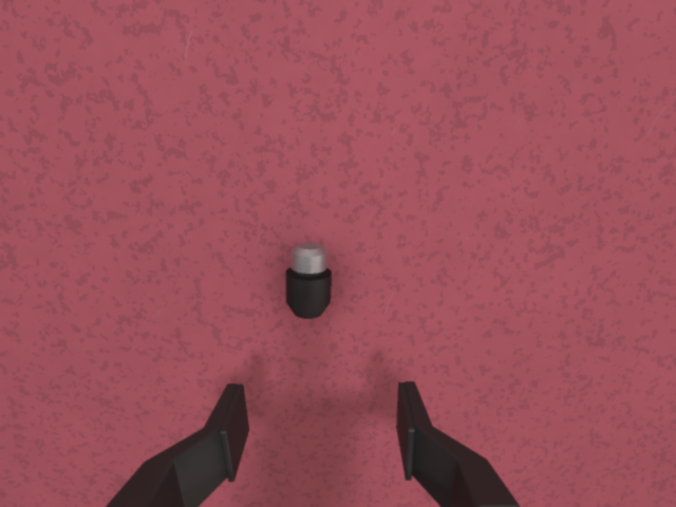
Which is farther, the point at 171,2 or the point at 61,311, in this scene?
the point at 61,311

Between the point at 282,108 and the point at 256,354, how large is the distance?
0.136 metres

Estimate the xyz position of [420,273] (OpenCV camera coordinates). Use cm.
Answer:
(4.6, 1.1, 20.4)

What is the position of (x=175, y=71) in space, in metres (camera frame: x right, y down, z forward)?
(-0.075, -0.084, 0.170)

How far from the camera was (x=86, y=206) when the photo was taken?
0.617 feet

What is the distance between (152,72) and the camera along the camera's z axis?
17.0 centimetres

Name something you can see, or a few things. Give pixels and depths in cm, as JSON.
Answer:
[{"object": "plug", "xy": [308, 281], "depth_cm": 17.8}]

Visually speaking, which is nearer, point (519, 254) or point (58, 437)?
point (519, 254)

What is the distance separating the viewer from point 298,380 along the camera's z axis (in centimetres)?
22.3

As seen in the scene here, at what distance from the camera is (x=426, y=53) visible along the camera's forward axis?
171 mm

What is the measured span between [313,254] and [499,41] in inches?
5.12

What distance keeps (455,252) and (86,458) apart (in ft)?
0.865

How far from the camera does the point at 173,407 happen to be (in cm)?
22.7

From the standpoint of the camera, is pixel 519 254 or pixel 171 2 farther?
pixel 519 254

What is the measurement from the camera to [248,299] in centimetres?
20.6

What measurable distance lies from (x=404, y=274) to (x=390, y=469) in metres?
0.139

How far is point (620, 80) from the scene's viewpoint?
176 mm

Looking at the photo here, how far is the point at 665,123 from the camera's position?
0.183 metres
